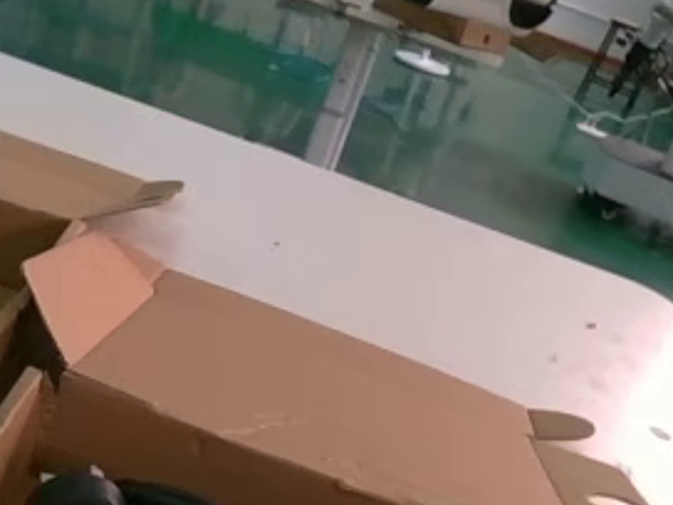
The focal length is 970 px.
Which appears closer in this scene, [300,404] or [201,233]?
[300,404]

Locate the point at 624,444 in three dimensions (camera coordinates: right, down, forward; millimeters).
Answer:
(173, 117, 596)

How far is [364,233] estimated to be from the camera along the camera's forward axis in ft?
2.512

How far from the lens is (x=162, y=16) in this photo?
417.0 cm

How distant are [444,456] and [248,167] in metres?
0.424

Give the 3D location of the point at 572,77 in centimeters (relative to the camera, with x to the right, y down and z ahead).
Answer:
(119.1, -88.0, 514.9)

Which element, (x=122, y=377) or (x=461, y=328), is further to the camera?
(x=461, y=328)

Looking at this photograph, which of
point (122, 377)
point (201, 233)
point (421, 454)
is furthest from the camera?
point (201, 233)

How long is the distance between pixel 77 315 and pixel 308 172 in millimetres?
451

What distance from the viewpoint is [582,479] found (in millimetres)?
486

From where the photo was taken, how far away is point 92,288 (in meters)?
0.450

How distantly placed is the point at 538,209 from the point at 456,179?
29.5cm

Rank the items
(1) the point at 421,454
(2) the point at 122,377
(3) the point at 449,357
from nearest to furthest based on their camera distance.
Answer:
1. (2) the point at 122,377
2. (1) the point at 421,454
3. (3) the point at 449,357

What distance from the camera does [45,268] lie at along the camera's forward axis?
1.361 feet

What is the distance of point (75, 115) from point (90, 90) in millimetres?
76

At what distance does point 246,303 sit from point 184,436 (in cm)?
20.4

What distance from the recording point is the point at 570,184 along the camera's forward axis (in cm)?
386.4

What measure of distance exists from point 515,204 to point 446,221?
102.10 inches

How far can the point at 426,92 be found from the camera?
453.5cm

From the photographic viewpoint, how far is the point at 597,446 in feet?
1.844

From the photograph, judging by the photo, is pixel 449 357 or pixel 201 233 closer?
pixel 449 357

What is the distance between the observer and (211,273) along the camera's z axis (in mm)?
614

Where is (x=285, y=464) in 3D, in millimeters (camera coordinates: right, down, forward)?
(-20, 84, 379)
